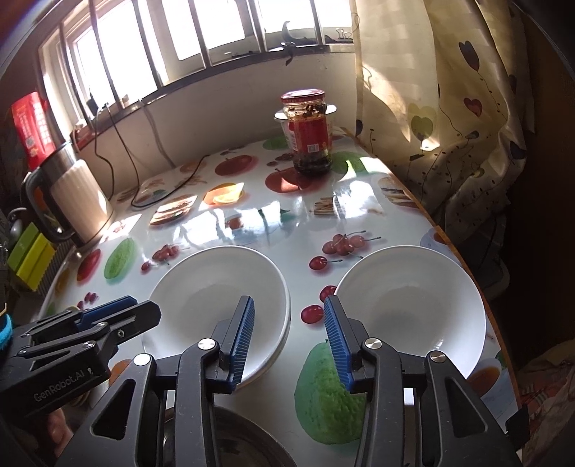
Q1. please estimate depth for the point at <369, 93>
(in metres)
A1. 0.37 m from the camera.

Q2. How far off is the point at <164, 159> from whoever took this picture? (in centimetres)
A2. The camera is 53 cm from the point at <164, 159>.

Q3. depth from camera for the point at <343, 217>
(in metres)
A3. It's roughly 0.27 m from the lens.

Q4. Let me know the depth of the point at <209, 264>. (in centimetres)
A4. It's about 17 cm away.

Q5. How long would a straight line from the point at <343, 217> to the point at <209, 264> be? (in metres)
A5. 0.17 m or so.

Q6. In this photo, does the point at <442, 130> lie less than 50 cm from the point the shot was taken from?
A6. Yes

